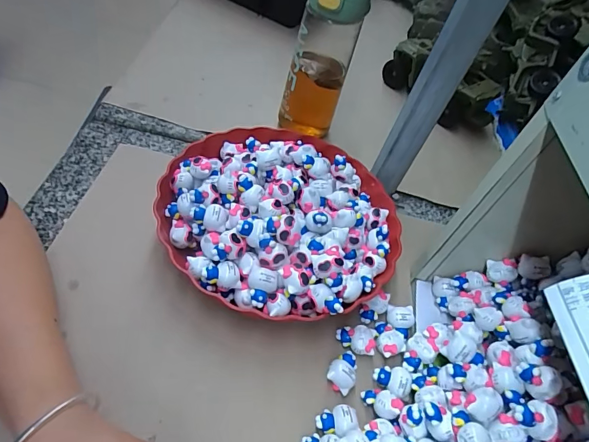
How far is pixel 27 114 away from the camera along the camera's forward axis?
1605mm

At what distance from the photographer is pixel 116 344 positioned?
337 mm

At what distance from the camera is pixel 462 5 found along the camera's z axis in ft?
1.142

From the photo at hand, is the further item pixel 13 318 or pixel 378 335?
pixel 378 335

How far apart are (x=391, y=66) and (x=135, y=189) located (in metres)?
0.488

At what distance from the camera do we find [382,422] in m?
0.327

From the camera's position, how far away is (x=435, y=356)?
0.357 m

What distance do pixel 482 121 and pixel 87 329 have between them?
2.000ft

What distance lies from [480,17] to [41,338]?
41.8cm

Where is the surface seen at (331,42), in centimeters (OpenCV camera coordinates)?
(4.4, -21.4, 48.6)

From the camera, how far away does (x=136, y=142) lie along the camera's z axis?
49.1 cm

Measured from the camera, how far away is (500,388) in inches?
12.33

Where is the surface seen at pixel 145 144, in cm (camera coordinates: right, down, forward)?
(-18.5, -9.5, 49.2)

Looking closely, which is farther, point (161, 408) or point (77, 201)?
point (77, 201)

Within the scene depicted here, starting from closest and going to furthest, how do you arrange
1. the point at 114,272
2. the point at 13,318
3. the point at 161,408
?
the point at 13,318
the point at 161,408
the point at 114,272

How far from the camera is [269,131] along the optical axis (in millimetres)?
483

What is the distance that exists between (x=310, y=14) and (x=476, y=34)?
0.181 metres

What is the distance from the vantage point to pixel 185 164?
408 mm

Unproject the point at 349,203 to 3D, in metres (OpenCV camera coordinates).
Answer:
(0.056, -0.018, 0.418)

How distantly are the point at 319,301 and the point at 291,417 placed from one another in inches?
3.73

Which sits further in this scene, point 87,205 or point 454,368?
point 87,205

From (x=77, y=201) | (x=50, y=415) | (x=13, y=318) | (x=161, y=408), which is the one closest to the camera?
(x=50, y=415)

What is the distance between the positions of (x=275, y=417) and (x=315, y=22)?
1.325 feet
